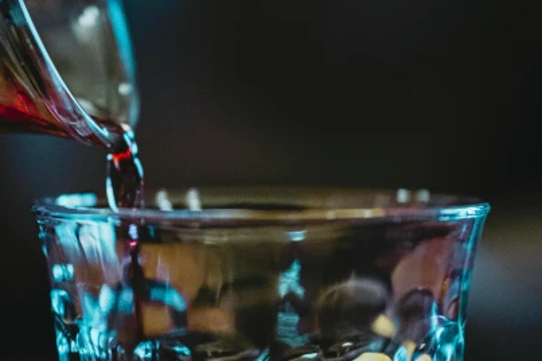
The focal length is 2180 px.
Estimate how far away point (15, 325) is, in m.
0.55
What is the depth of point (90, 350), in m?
0.41
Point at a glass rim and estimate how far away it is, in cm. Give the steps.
Position in the image: (271, 206)
Opposite edges: (36, 210), (488, 206)
Apparent size = sqrt((488 - 36)**2 + (210 - 206)**2) = 452 px
True size ~ 9.4 cm
Depth = focal length * true size / apparent size = 2180 * 9.4 / 452 = 45.3 cm
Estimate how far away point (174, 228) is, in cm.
39.2
